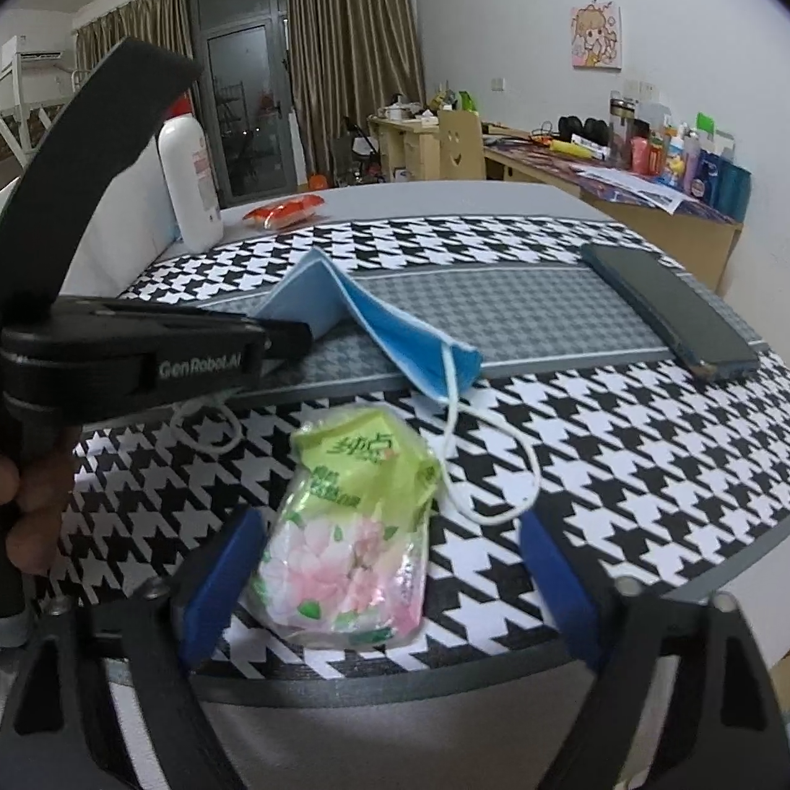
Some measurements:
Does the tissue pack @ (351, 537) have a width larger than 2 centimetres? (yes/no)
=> Yes.
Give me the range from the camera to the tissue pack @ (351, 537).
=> 10.2 centimetres.
